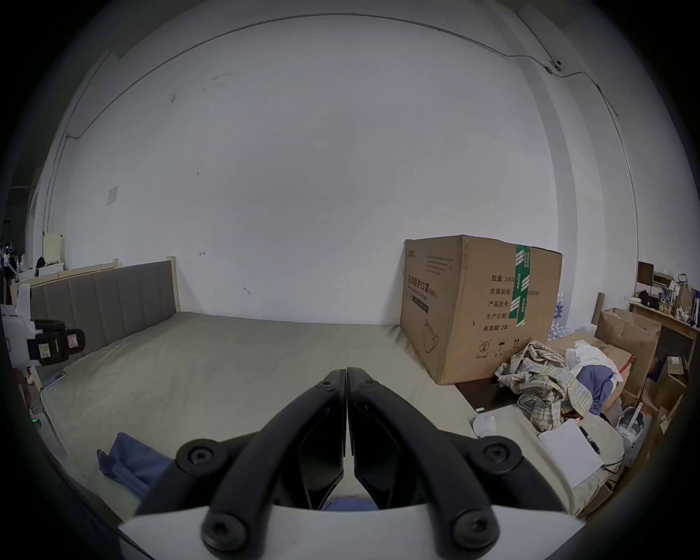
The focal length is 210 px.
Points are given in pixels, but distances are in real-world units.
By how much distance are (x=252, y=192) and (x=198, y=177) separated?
0.479 meters

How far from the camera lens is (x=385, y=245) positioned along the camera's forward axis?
113.4 centimetres

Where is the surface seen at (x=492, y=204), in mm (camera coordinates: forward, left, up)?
(1086, -922, 494)

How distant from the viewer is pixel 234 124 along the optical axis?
0.984 meters

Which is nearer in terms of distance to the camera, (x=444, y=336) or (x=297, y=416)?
(x=297, y=416)

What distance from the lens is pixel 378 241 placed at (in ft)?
3.707

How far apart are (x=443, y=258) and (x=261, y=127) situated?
1295 millimetres

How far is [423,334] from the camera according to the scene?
0.810 m

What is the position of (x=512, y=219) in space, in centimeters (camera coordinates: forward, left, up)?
(110.0, -111.8, 42.0)

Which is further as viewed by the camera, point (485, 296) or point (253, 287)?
point (253, 287)

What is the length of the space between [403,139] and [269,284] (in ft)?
3.861

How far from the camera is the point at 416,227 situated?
1120mm

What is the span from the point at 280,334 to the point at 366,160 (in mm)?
1054

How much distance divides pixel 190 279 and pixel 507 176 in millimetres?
2301

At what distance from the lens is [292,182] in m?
1.066

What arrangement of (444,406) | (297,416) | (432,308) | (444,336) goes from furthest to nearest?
(432,308)
(444,336)
(444,406)
(297,416)

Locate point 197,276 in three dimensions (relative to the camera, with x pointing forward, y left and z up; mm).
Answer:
(1140, 1015, 28)

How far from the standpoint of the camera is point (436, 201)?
1092mm

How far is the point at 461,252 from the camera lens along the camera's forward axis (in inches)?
21.69

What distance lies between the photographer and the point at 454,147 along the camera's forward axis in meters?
1.029

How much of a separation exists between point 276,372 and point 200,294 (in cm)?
93.6

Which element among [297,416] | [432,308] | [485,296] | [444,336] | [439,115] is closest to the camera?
[297,416]
